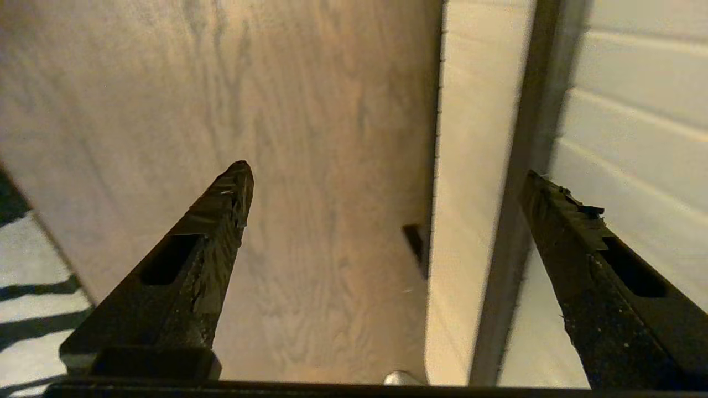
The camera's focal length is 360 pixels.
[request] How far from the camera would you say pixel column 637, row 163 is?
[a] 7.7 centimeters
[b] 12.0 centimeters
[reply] b
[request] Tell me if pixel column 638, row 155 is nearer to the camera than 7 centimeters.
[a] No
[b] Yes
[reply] a
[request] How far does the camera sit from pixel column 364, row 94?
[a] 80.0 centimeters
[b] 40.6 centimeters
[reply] b
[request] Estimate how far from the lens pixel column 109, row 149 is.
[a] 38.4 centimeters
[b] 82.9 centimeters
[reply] a
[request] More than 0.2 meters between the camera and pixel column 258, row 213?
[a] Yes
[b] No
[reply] a
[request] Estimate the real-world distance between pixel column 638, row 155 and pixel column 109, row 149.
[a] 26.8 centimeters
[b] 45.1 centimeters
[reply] b
